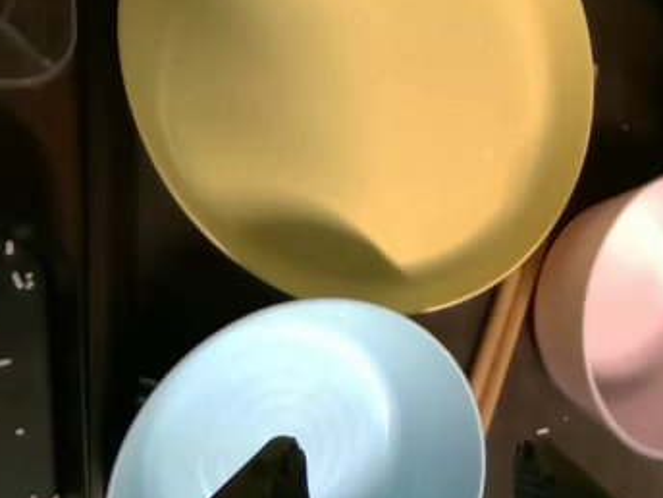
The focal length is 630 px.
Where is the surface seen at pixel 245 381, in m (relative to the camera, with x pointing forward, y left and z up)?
(0.228, 0.030, -0.047)

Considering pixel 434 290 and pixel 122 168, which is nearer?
pixel 122 168

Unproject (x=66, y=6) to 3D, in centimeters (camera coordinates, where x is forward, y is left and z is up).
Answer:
(20.6, 8.2, 7.6)

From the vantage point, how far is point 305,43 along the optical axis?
9.15 inches

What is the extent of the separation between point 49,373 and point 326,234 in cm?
10.2

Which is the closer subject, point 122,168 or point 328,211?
point 122,168

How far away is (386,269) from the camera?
0.244 meters

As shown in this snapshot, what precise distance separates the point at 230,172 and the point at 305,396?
8.6cm

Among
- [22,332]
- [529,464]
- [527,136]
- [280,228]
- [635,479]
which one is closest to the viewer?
[529,464]

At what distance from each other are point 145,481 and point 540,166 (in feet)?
0.626

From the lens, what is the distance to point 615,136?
0.290m

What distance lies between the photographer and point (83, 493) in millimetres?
212

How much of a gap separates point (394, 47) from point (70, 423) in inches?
6.91

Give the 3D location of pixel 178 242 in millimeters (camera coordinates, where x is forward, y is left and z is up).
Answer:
(221, 51, 2)

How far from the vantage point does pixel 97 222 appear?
21.2 cm

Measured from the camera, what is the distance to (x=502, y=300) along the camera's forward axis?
266mm

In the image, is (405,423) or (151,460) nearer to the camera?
(151,460)

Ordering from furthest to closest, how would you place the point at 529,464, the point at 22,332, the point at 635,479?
the point at 635,479, the point at 22,332, the point at 529,464

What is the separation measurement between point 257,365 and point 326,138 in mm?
87

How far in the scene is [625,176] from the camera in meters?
0.292

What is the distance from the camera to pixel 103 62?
21.1 cm

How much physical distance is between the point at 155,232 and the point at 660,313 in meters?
0.241

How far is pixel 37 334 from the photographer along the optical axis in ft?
0.676
